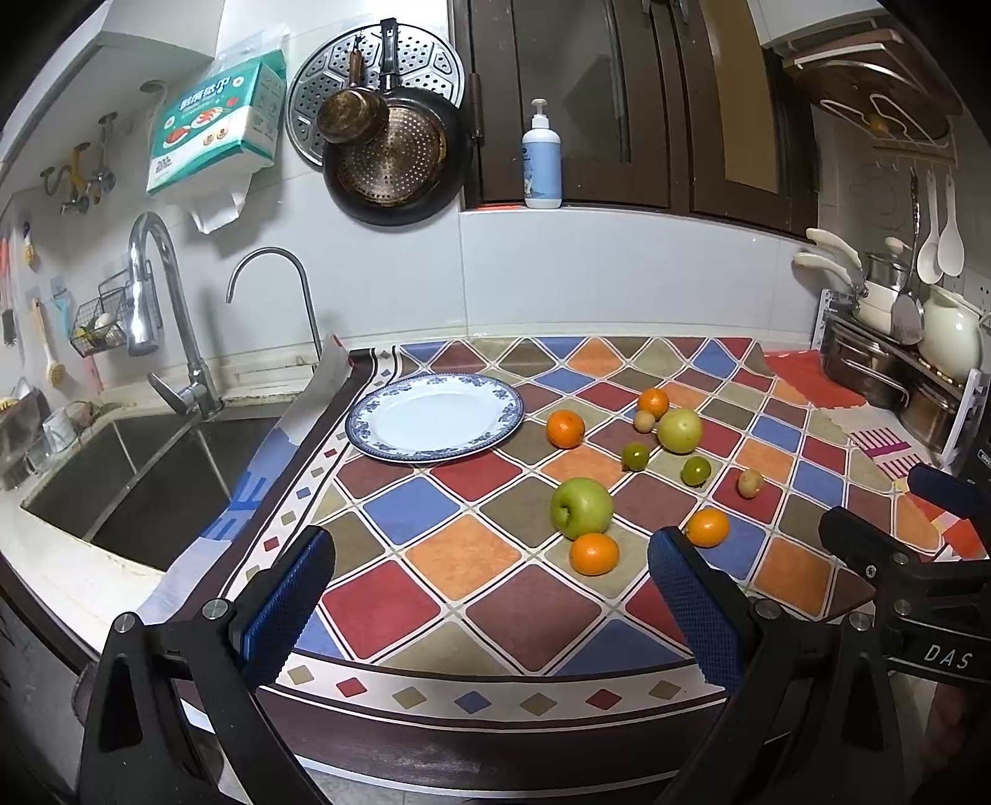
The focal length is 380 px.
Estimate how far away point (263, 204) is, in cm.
48.1
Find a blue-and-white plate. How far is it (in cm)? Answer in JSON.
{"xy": [428, 417], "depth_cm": 47.0}
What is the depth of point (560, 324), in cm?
60.3
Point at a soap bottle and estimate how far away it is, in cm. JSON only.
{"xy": [542, 143], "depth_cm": 45.6}
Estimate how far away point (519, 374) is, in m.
0.57
